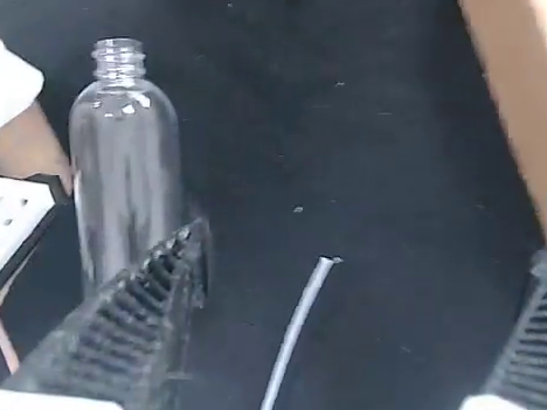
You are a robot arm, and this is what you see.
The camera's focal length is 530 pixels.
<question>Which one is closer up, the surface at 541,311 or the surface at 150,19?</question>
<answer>The surface at 541,311</answer>
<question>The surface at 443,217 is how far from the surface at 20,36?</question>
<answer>About 200 millimetres</answer>
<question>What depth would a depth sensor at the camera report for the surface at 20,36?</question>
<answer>About 221 millimetres</answer>
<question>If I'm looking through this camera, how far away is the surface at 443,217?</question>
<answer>About 238 millimetres</answer>
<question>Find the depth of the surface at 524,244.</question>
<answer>About 241 millimetres</answer>
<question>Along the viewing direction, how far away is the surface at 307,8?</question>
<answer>About 229 millimetres</answer>
